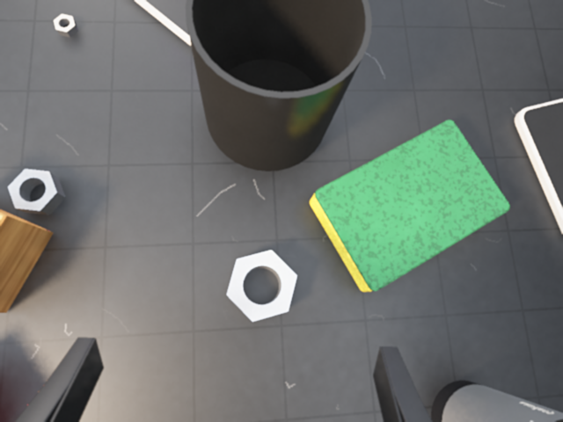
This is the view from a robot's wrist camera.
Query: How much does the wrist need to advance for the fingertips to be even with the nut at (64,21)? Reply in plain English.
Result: The nut at (64,21) is 22.6 centimeters ahead.
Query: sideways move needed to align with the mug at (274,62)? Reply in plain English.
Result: About 1.0 centimeters right, I think.
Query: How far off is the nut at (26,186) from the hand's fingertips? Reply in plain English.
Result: That's about 20.3 centimeters.
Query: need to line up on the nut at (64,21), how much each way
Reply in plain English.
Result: Move 14.4 centimeters left and 8.6 centimeters up to align with the nut at (64,21).
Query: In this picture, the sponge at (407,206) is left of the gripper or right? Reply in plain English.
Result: It's right for the sponge at (407,206).
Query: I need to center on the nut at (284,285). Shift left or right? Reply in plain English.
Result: Right, judging by the image.
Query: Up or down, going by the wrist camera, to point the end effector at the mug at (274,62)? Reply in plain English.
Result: Needs to go up.
